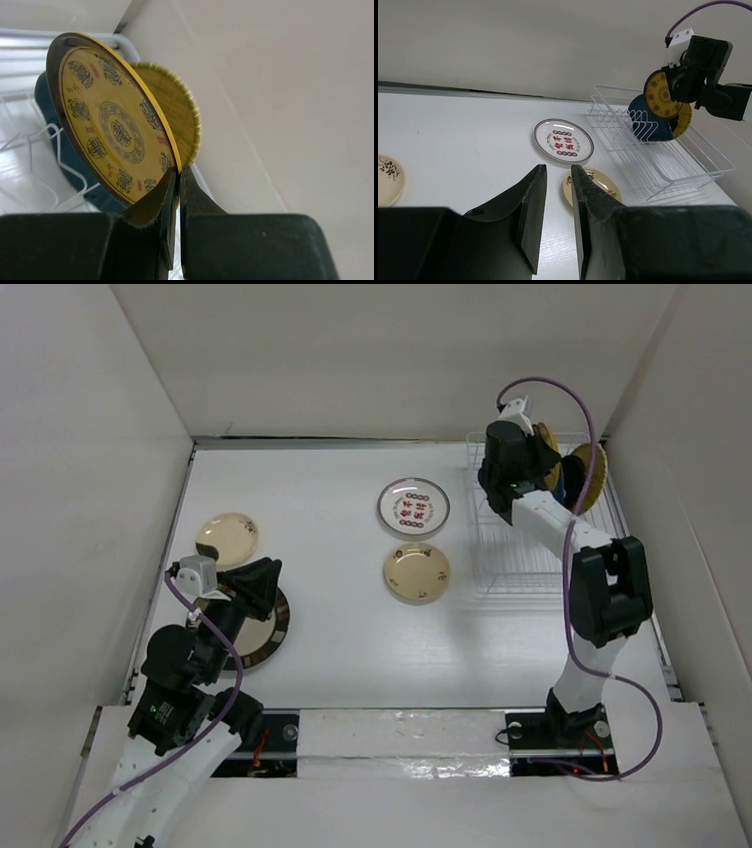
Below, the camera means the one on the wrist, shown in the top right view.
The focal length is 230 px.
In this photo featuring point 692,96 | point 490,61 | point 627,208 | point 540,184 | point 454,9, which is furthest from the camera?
point 490,61

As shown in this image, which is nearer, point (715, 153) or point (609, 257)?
point (609, 257)

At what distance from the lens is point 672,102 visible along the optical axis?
675mm

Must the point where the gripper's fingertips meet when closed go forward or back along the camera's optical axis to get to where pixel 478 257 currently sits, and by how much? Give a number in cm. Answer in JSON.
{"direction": "back", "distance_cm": 10.1}

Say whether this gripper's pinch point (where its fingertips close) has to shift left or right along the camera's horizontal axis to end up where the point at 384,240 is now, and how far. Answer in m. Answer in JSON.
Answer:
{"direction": "left", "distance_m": 0.019}

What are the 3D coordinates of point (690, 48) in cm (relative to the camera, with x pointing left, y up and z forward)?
(-23.1, 17.8, 42.4)

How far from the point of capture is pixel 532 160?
0.567 meters

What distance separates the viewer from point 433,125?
54.5cm

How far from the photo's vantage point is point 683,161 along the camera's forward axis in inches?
31.48

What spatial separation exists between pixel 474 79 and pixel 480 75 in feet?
0.065

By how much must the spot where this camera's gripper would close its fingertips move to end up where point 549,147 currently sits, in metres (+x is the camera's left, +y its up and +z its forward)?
(0.040, 0.006, 0.471)

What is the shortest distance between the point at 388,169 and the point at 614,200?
486mm

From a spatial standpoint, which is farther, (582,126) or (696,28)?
(696,28)

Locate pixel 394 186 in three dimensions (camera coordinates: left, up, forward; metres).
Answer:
(0.308, -0.077, 0.405)

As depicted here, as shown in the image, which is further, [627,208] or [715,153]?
[715,153]

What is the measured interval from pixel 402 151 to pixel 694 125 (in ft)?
3.069

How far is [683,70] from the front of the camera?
0.482m

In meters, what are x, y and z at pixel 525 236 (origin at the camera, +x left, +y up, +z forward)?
(0.015, -0.033, 0.081)

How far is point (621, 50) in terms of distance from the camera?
82.6 cm

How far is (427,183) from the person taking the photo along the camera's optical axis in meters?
0.433

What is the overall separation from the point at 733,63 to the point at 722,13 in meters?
0.177

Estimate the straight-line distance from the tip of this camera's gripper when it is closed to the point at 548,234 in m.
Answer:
0.334

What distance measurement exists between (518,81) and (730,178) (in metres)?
0.790

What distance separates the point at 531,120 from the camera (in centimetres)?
68.5

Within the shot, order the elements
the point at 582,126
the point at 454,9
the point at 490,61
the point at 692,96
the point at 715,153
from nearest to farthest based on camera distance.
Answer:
the point at 692,96
the point at 454,9
the point at 490,61
the point at 582,126
the point at 715,153

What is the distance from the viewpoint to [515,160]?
549 mm

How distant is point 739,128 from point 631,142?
0.351 metres
